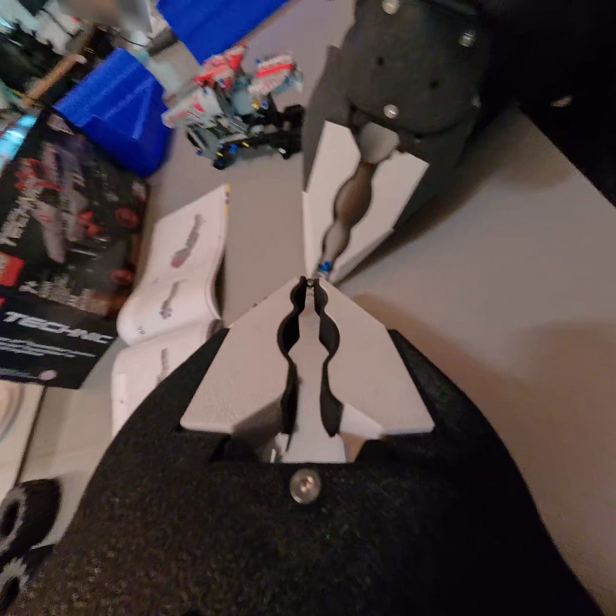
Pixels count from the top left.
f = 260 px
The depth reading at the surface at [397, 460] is 59 millimeters.
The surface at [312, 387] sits 187 millimeters from the camera.
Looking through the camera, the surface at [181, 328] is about 260 millimeters away.
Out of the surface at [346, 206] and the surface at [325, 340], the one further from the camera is the surface at [346, 206].
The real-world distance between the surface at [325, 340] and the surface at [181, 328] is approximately 205 millimeters.
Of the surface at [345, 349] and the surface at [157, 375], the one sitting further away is the surface at [157, 375].
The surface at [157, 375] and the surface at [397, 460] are 242 millimeters apart.
